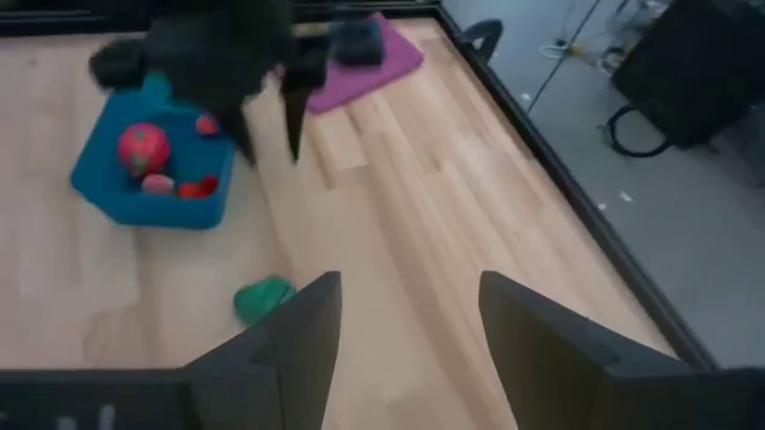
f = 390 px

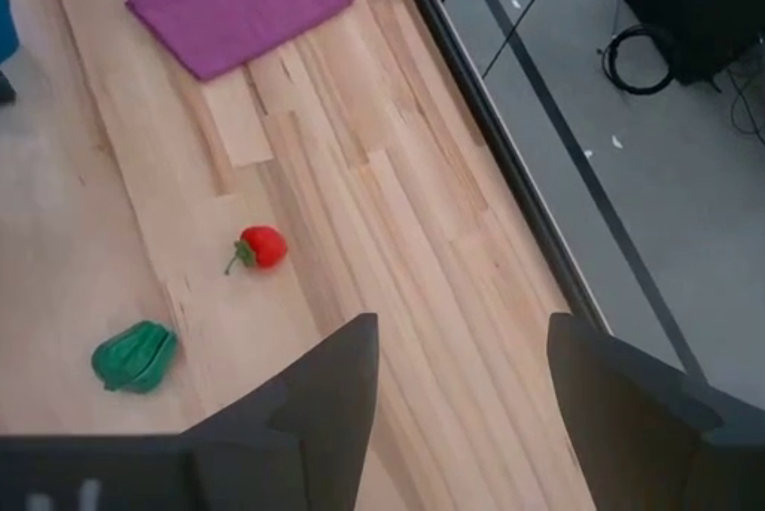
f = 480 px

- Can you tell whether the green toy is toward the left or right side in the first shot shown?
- left
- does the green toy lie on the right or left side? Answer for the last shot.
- left
